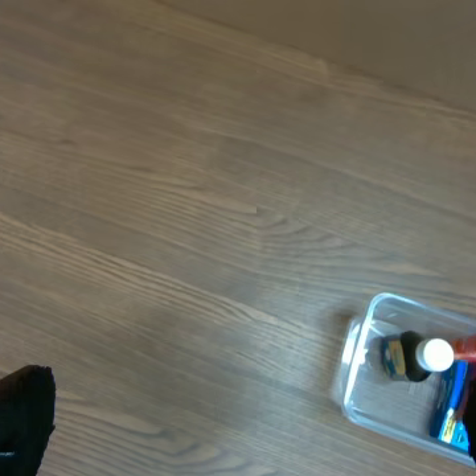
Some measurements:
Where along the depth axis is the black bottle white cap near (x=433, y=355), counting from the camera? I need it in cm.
roughly 40.7cm
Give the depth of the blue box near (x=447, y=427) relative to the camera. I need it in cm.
roughly 46.9cm
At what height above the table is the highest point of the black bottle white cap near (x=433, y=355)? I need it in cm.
roughly 11.8cm
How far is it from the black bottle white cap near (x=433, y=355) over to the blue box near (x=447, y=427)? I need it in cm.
roughly 12.3cm
